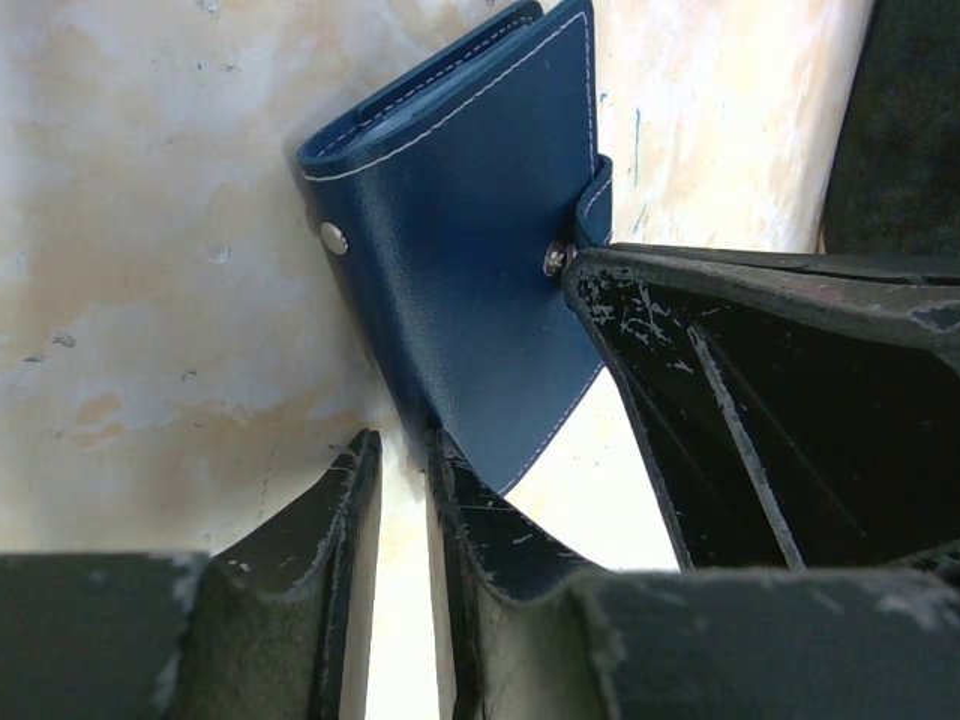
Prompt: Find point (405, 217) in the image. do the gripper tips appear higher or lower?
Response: lower

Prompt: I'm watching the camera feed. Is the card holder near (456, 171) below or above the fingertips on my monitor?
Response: above

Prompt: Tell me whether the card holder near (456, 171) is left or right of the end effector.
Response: right

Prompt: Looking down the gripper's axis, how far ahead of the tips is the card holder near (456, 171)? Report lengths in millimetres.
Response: ~26 millimetres

